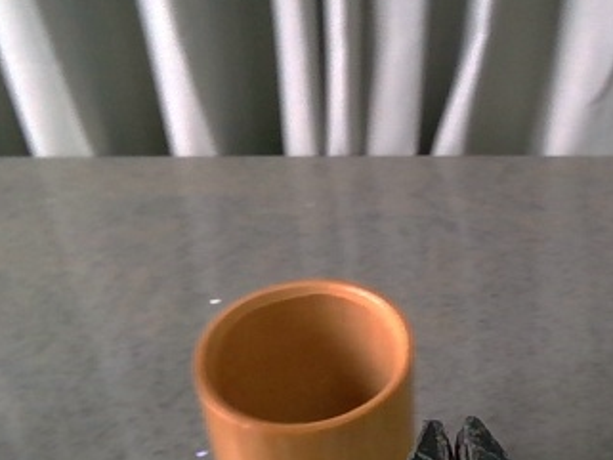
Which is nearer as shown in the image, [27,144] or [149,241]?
[149,241]

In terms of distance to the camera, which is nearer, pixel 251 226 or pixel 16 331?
pixel 16 331

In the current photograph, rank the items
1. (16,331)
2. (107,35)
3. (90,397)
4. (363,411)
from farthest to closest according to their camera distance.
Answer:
(107,35)
(16,331)
(90,397)
(363,411)

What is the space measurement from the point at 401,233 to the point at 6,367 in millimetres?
280

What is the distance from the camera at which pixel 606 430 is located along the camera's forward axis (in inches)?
15.42

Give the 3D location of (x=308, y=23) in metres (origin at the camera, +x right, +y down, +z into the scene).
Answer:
(0.003, -0.163, 0.615)

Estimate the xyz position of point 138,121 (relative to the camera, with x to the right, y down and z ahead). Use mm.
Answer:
(-151, -98, 718)

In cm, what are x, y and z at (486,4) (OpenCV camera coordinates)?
(13.8, -17.3, 57.9)

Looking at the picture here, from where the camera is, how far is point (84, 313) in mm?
519

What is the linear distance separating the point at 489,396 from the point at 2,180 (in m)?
0.467

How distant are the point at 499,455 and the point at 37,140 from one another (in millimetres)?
687

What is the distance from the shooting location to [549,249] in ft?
1.758

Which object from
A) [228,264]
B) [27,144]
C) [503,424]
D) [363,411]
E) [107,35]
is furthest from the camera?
[27,144]

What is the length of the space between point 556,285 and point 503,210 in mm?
99

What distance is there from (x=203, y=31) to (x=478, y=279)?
306 millimetres

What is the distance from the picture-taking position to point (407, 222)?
0.580 meters

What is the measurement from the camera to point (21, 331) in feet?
1.672

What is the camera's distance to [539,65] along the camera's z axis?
2.076 feet

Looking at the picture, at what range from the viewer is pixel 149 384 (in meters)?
0.457

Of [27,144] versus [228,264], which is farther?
[27,144]

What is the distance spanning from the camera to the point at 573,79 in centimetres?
60.9

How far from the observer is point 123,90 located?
70.2 cm

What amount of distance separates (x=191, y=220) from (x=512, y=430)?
1.020 feet
